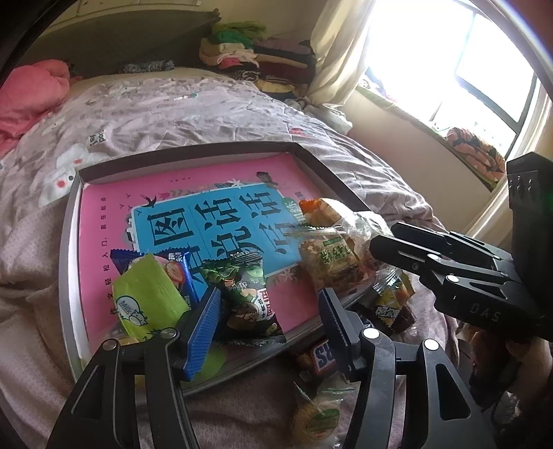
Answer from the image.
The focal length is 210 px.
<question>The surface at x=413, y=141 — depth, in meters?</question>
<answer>~1.248 m</answer>
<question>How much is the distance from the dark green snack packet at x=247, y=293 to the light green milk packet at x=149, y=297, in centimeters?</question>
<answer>~5.7 cm</answer>
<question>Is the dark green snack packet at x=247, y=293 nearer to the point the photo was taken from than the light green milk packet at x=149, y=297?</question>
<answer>no</answer>
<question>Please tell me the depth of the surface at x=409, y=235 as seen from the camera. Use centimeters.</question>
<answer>~16.5 cm</answer>
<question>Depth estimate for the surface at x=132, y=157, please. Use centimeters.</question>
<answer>~18.9 cm</answer>
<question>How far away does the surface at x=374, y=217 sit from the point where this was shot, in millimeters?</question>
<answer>~180 mm</answer>
